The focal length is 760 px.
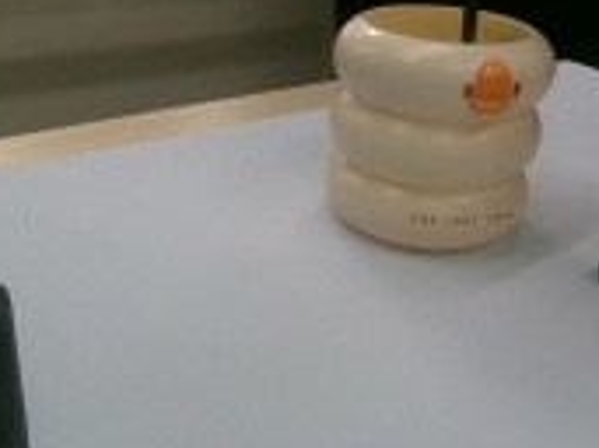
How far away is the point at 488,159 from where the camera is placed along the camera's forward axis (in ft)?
1.120

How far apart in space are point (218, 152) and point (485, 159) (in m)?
0.182

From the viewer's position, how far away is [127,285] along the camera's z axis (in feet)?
1.080

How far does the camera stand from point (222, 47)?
1.802m

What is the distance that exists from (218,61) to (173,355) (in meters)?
1.591

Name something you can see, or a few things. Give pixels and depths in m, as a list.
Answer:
- holder (439, 131): 0.337 m

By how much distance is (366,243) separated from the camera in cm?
37.2

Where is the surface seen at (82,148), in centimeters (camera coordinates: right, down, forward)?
(-14.7, -5.0, 51.7)

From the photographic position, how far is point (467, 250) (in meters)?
0.367

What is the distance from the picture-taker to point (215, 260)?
35.1 centimetres

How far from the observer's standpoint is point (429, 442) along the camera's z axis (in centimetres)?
24.9

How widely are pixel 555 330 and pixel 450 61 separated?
0.396 ft

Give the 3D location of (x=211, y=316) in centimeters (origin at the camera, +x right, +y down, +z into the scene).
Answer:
(-3.6, 3.8, 31.1)

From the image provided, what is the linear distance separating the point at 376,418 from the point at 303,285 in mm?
90

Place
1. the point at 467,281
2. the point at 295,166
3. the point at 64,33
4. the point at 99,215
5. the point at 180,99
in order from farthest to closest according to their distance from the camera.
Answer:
the point at 180,99 > the point at 64,33 > the point at 295,166 > the point at 99,215 > the point at 467,281

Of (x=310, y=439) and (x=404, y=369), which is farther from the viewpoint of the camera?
(x=404, y=369)

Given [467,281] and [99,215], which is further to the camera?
[99,215]

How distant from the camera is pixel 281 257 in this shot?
1.169 feet
